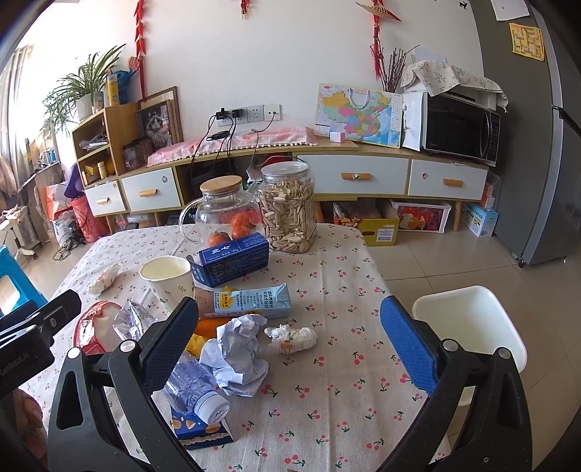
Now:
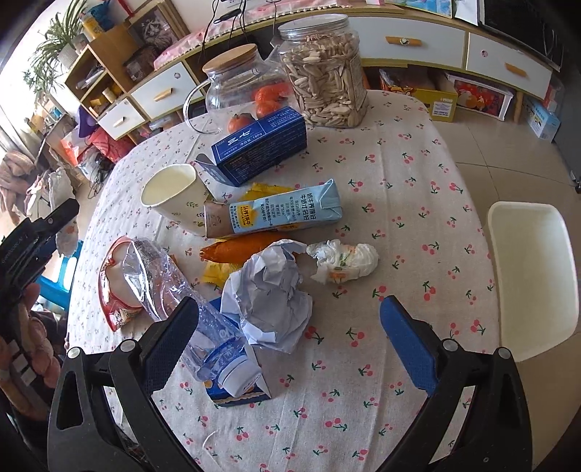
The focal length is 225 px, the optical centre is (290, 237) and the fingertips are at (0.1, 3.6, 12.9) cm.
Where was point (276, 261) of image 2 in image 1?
[248, 323]
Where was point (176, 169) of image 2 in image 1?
[172, 259]
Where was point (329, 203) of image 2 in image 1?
[283, 298]
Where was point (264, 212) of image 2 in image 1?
[238, 300]
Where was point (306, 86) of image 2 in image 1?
[273, 218]
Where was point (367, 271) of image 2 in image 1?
[308, 345]
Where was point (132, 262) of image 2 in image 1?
[125, 316]
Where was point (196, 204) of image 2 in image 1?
[185, 289]
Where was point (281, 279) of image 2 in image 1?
[248, 340]
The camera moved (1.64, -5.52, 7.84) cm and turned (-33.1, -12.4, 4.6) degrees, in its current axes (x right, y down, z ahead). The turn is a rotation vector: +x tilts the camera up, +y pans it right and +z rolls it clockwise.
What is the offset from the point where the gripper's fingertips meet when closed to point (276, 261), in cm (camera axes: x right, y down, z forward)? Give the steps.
In image 1: (248, 323)
Lens distortion: too large to triangulate
Depth by eye ≈ 13.6 cm
Right of the camera = (x - centre x) · depth / focal length = (276 - 290) · 13.6 / 225 = -0.8 cm
Down from the camera = (y - centre y) · depth / focal length = (261 - 237) · 13.6 / 225 = 1.5 cm
From the fingertips = (right, down, depth) - fingertips = (-0.8, 1.5, 13.6) - (0.1, 3.6, 12.9) = (-0.9, -2.1, 0.7) cm
Between the fingers? no
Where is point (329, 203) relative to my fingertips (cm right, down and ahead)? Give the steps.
In image 1: (283, 298)
Lens distortion: too large to triangulate
Depth by eye ≈ 17.2 cm
Right of the camera ≈ 3.1 cm
Down from the camera ≈ -2.7 cm
From the fingertips = (right, down, depth) - fingertips = (3.1, -2.7, 17.2) - (0.1, 3.6, 12.9) = (3.0, -6.3, 4.3) cm
Between the fingers? no
